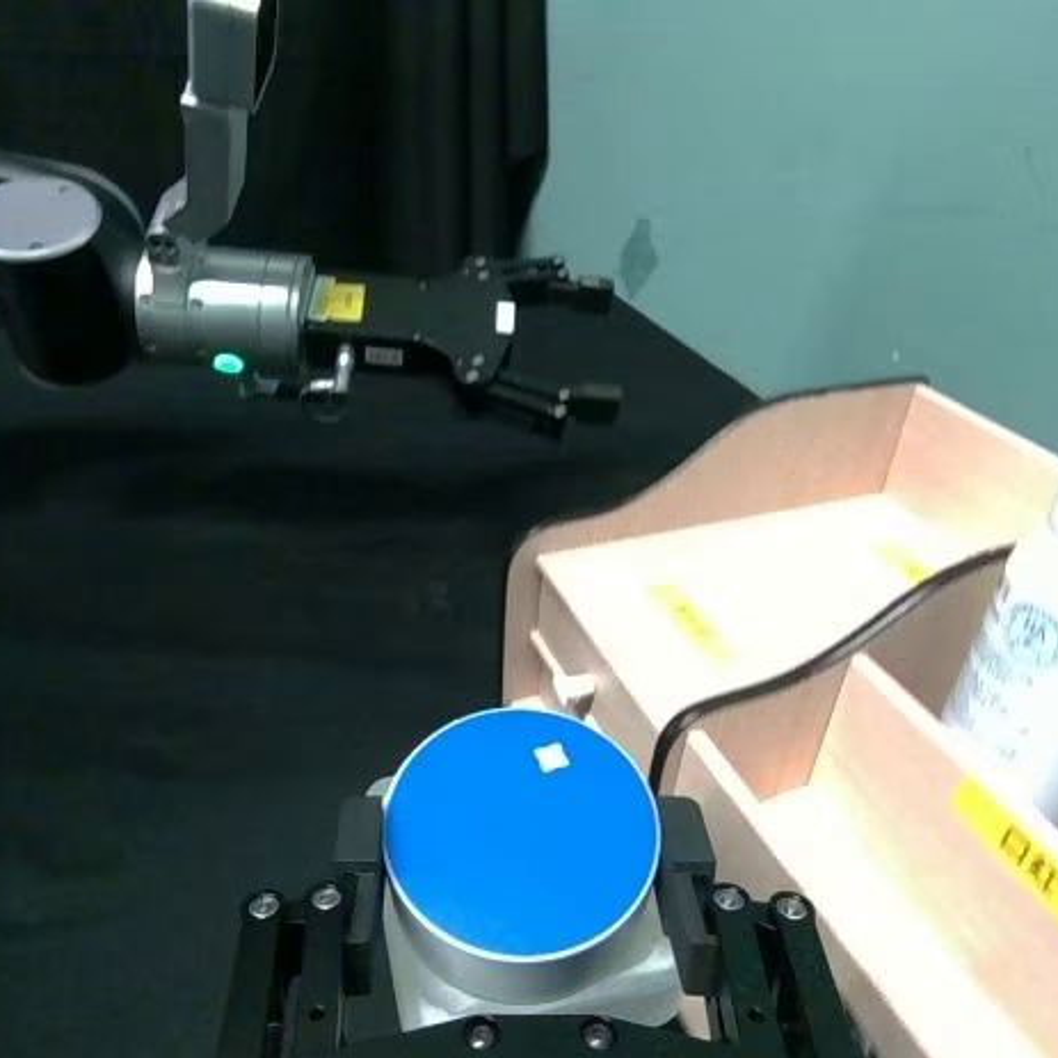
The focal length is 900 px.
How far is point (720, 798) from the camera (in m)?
0.26
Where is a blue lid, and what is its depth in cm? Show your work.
Location: (522, 835)
Opposite edges: (385, 832), (659, 832)
Apparent size = 659 − 385 = 274 px
True size ≈ 4.4 cm
Depth = focal length × true size / apparent size = 900 × 4.4 / 274 = 14.5 cm
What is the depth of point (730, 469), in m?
0.37
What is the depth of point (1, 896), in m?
0.32
